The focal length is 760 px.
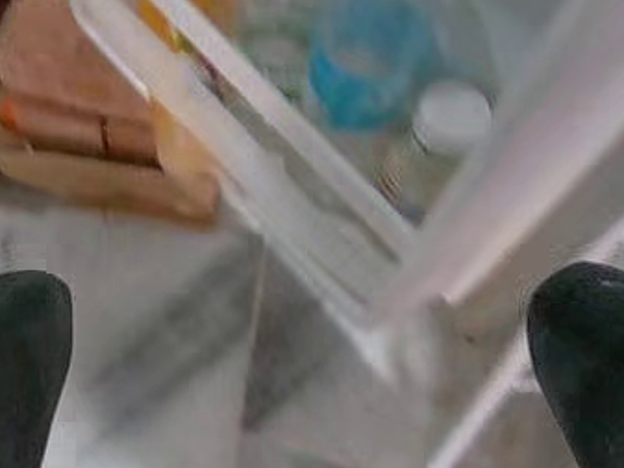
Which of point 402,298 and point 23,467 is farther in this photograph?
point 402,298

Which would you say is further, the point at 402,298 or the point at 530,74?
the point at 402,298

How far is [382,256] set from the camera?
0.432 metres

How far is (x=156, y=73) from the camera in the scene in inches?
19.71

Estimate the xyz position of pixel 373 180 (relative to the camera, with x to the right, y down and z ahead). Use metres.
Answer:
(0.033, -0.030, 0.428)

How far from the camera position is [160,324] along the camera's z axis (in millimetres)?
781

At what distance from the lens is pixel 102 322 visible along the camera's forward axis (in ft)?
2.538

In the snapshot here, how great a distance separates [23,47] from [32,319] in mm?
679

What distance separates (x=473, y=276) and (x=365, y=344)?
0.322m

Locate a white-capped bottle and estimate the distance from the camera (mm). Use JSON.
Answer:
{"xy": [436, 135], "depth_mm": 401}

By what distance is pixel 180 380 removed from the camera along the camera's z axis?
29.80 inches

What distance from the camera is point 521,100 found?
27.4 cm

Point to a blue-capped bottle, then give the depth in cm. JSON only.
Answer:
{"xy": [376, 43], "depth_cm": 39.2}

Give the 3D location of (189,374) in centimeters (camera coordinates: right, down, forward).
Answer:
(-12.6, 14.5, 76.0)

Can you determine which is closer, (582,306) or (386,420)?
(582,306)

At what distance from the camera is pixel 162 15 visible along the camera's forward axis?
482 mm

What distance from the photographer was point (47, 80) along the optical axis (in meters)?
0.708

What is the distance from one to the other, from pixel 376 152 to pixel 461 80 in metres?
0.059

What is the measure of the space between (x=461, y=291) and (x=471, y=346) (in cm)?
32.1
